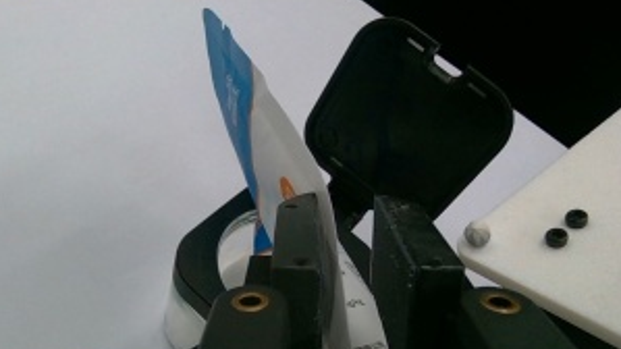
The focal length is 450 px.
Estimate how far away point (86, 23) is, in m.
0.345
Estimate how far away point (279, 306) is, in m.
0.073
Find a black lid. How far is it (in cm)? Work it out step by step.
Location: (410, 123)
Edges: (331, 79), (470, 182)
Size in the image = sqrt((470 - 331)**2 + (182 - 79)**2) = 173 px
Real size ~ 7.2 cm
Distance = focal length * real size / size in the image = 450 * 7.2 / 173 = 18.7 cm
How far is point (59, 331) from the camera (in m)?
0.222
